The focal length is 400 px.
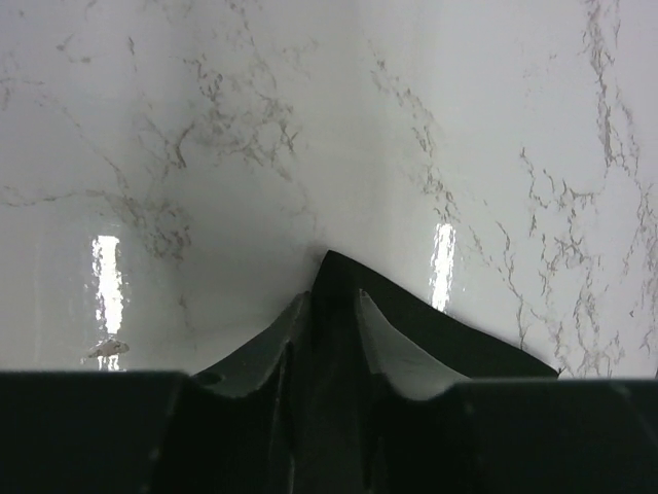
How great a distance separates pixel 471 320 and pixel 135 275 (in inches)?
5.52

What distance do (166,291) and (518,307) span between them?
0.514ft

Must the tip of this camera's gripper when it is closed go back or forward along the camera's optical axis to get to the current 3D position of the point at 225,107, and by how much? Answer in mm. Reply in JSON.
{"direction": "back", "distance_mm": 20}

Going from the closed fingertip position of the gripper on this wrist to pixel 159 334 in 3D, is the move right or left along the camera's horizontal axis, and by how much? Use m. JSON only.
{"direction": "left", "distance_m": 0.058}

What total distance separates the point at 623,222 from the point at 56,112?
0.248 m

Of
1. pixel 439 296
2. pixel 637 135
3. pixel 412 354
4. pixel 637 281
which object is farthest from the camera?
pixel 637 281

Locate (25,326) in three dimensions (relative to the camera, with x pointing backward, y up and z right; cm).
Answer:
(-12.2, -2.4, -9.5)

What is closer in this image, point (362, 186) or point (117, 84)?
point (117, 84)

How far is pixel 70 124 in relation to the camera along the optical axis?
0.379 feet

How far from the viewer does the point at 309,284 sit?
0.152 meters

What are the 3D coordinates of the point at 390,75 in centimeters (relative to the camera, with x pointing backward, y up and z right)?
(-14.6, 6.3, 2.0)

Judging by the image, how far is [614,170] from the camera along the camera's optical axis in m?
0.196

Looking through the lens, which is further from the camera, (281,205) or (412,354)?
(281,205)

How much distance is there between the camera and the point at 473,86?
0.158 metres

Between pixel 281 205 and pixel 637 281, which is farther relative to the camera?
pixel 637 281

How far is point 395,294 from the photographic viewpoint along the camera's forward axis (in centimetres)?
16.5

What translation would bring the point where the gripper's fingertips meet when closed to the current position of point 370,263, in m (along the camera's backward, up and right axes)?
(-0.010, 0.012, 0.016)

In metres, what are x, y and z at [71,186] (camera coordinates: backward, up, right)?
(-0.119, 0.018, -0.078)

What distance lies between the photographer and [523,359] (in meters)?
0.199

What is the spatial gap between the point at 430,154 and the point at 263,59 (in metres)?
0.071

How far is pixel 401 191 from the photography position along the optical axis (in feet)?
0.516

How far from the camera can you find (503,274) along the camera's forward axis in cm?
18.4

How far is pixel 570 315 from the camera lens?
0.207 meters

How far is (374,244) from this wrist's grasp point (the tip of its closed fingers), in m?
0.028

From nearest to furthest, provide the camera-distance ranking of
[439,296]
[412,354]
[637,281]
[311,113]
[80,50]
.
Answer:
1. [412,354]
2. [80,50]
3. [311,113]
4. [439,296]
5. [637,281]

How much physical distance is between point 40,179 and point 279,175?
0.231 ft

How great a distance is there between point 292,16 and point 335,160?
0.158ft
